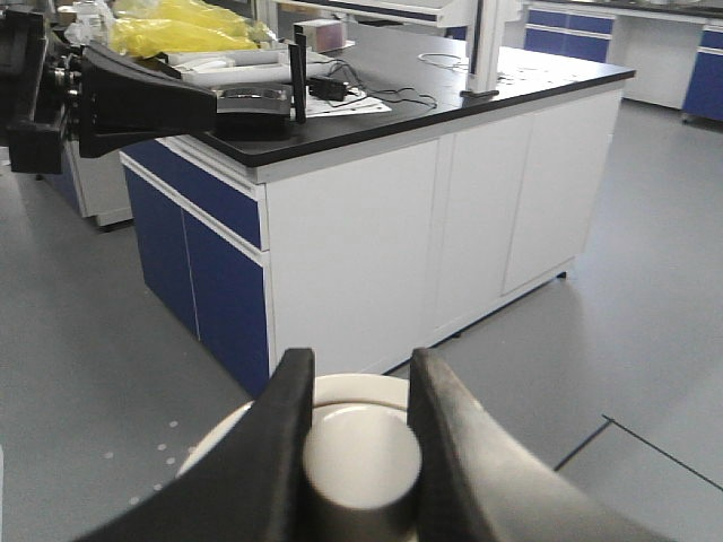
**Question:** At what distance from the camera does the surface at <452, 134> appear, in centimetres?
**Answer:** 139.4 centimetres

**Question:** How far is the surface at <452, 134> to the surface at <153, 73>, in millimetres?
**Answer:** 1150 millimetres

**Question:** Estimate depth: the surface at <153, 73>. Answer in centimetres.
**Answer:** 31.4 centimetres

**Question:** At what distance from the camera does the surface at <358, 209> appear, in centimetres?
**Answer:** 127.2 centimetres

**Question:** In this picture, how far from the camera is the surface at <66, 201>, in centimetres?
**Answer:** 265.2 centimetres

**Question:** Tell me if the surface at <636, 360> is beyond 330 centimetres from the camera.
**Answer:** no

